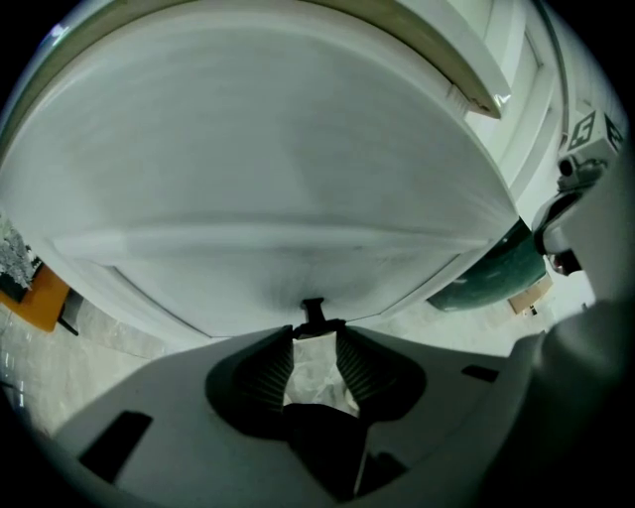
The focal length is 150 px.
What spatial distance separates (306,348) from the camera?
1.712ft

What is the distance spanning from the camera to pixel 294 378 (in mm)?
449

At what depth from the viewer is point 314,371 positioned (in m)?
0.480

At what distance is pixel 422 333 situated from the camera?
24.51 inches

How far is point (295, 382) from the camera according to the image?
1.444ft
